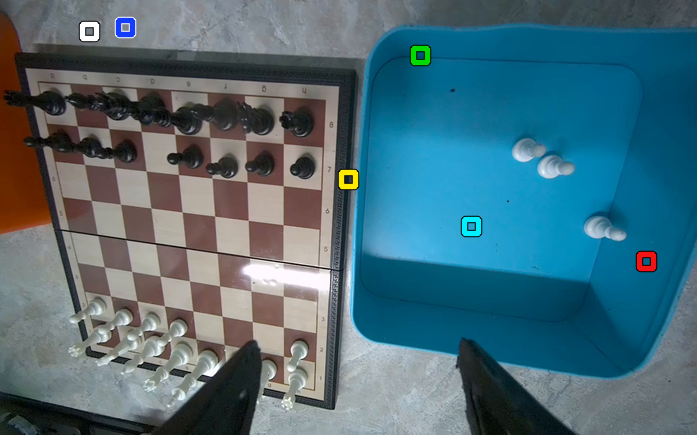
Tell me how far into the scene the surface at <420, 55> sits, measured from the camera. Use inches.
6.7 inches
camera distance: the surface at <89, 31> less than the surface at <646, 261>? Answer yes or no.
No
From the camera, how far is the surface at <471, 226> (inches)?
7.8 inches
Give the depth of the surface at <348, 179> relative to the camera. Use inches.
7.6 inches
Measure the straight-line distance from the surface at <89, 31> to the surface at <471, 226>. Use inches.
13.9 inches
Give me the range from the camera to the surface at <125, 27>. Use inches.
7.9 inches
